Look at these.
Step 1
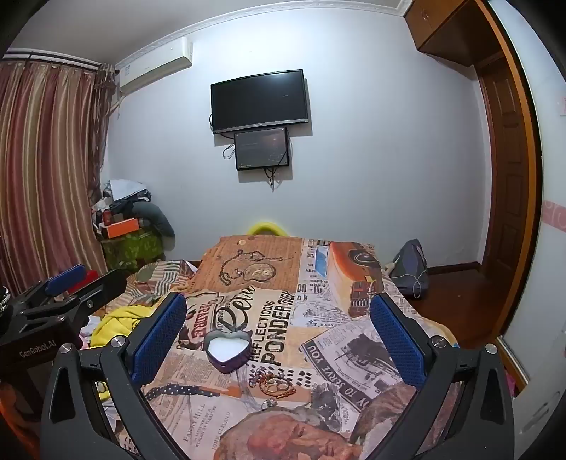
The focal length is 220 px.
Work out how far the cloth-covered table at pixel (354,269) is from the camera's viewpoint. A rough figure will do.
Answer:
0.8 meters.
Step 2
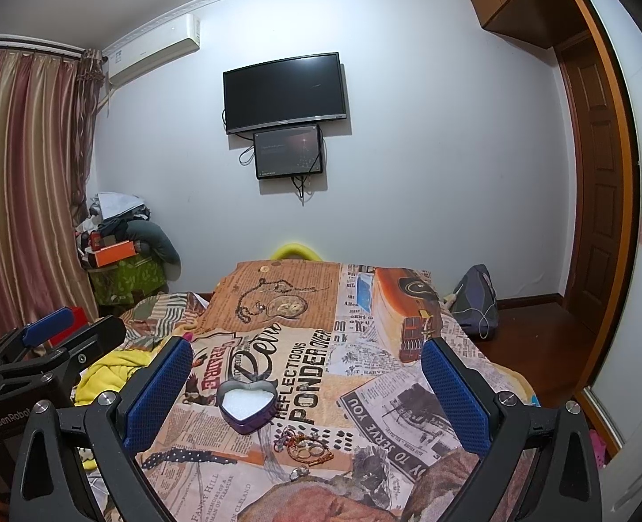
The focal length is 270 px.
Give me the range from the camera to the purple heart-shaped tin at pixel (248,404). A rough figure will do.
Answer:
0.4 meters.
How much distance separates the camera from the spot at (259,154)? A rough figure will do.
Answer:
1.5 meters.
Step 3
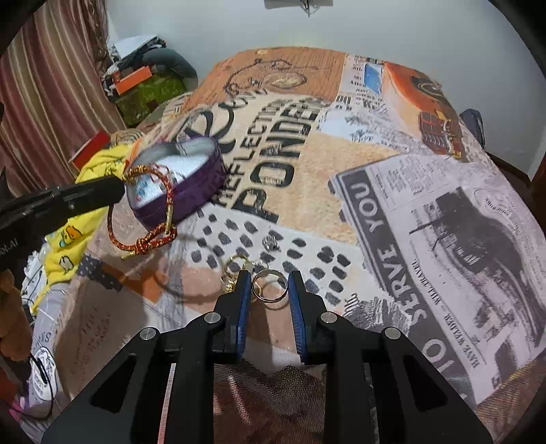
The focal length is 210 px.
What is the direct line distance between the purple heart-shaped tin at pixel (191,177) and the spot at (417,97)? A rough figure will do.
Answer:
0.6 meters.
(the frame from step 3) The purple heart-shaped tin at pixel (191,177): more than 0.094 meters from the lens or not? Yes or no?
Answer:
Yes.
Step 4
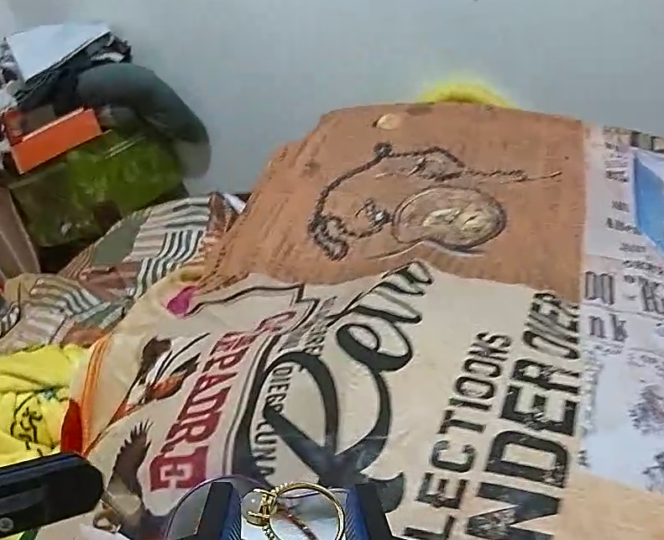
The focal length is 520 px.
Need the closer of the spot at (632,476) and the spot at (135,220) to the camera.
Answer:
The spot at (632,476).
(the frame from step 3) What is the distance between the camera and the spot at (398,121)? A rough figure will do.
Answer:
0.3 meters.
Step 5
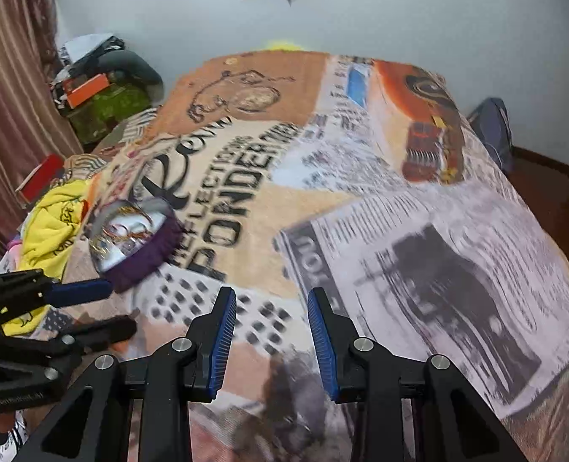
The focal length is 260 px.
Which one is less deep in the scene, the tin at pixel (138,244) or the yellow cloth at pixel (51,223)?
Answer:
The tin.
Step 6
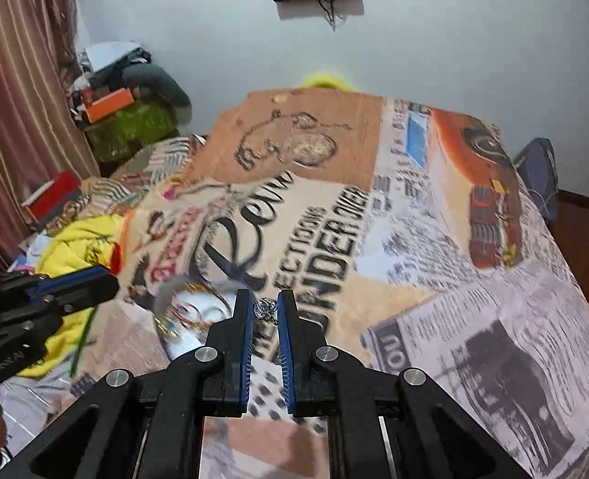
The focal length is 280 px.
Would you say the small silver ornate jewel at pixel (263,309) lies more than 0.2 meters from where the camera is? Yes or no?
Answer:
Yes.
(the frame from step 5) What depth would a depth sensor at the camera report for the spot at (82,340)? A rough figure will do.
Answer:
0.1 meters.
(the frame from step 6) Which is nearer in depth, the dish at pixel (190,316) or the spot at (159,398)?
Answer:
The spot at (159,398).
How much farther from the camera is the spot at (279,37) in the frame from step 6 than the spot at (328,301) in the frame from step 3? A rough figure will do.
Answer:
1.0 meters.
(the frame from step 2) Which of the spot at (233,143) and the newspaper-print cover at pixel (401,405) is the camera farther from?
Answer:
The spot at (233,143).
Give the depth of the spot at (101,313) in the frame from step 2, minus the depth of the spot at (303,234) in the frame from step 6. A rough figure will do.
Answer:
1.2 meters.
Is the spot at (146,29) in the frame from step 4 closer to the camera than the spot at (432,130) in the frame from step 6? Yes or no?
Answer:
No.
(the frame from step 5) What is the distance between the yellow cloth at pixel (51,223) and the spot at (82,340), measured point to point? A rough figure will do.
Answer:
0.5 meters.
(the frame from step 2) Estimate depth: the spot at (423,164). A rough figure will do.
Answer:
1.5 meters.
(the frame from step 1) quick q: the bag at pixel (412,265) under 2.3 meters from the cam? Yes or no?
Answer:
Yes.
